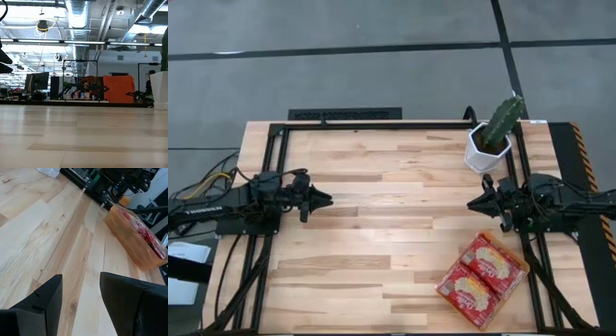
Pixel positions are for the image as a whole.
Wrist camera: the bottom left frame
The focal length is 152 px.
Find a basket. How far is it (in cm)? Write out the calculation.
Position in the image: (131, 241)
Edge pixels: (109, 211), (160, 266)
Apparent size = sqrt((160 - 109)^2 + (266 - 211)^2) = 75 px
Physical size: about 25.2 cm
Distance = focal length * physical size / apparent size = 152 * 25.2 / 75 = 51.1 cm
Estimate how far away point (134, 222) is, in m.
0.517
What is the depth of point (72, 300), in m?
0.242
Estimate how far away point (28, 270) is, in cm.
23.1
